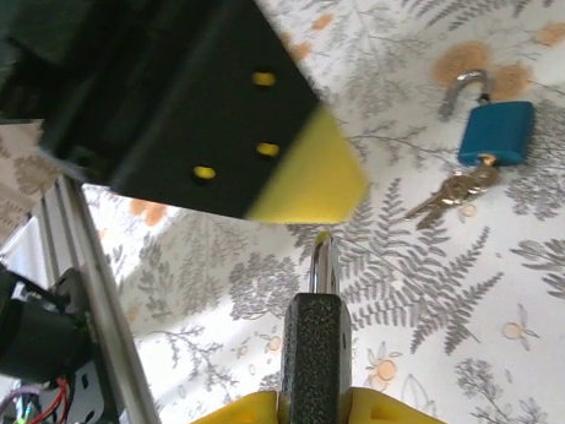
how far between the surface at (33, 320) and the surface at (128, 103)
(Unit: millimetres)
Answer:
337 mm
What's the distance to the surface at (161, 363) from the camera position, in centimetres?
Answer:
36.1 cm
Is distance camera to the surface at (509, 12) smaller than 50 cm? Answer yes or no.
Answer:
yes
